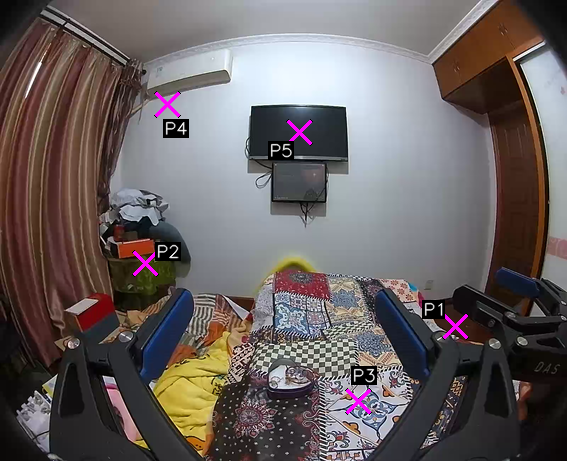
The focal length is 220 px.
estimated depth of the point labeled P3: 0.32 metres.
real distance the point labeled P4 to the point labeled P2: 1.42 metres.
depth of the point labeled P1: 1.30 metres.
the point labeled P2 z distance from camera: 1.26 metres.
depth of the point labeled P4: 1.56 metres.
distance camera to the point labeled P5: 1.47 metres.
